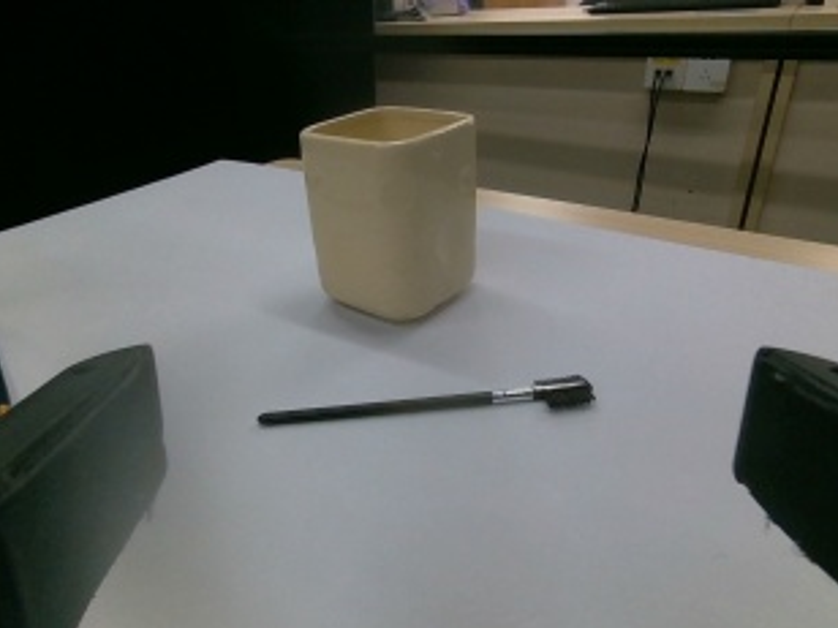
Q1. With the gripper opened to 5 cm, will the cup at pixel <387, 156> fit between the fingers?
A1. no

Q2. the depth at the cup at pixel <387, 156> (cm)? Just the number.
A2. 29.9

